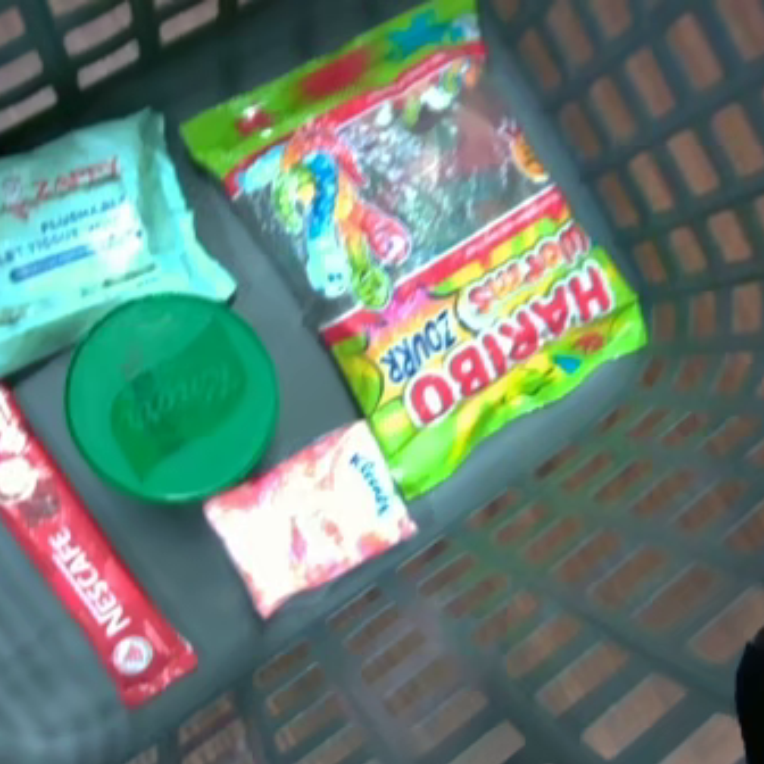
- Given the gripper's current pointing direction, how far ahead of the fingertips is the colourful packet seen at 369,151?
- approx. 24.5 cm
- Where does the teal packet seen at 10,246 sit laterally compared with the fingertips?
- 12.7 cm to the left
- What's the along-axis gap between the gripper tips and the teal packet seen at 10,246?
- approx. 19.3 cm
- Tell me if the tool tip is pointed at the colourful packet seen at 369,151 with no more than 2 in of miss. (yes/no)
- yes
